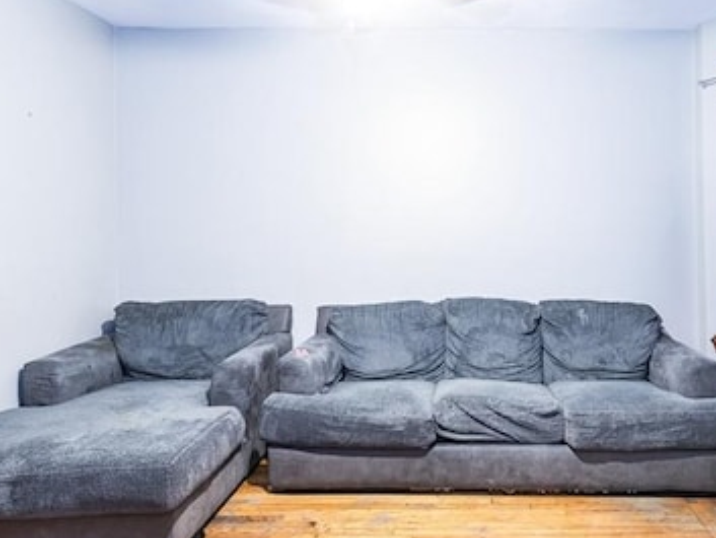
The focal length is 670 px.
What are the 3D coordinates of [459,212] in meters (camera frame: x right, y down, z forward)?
(0.67, -0.36, 4.25)

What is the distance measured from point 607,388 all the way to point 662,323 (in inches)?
31.9

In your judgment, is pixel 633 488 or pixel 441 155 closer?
pixel 633 488

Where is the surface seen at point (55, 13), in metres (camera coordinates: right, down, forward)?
(-1.63, -1.40, 3.85)

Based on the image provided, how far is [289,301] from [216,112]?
1303mm

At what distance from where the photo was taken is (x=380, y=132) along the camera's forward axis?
429 cm

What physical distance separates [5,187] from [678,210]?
3.82 m

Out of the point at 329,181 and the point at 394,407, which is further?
the point at 329,181

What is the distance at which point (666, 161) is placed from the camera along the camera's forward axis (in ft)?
13.4

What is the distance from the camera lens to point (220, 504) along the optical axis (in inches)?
123

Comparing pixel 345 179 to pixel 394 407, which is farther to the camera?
pixel 345 179

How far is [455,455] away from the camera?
329cm

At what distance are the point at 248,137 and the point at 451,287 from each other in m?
1.63

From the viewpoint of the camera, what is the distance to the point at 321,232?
436cm

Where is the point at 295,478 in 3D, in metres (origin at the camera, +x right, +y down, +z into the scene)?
(-0.30, 1.05, 3.36)

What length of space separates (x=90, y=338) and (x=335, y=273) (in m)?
1.52

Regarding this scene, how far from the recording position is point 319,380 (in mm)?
3539

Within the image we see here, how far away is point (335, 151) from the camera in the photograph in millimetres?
4331

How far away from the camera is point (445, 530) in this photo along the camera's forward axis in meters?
2.89

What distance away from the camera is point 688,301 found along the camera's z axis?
4.09 m

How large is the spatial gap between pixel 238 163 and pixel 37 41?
4.14 feet
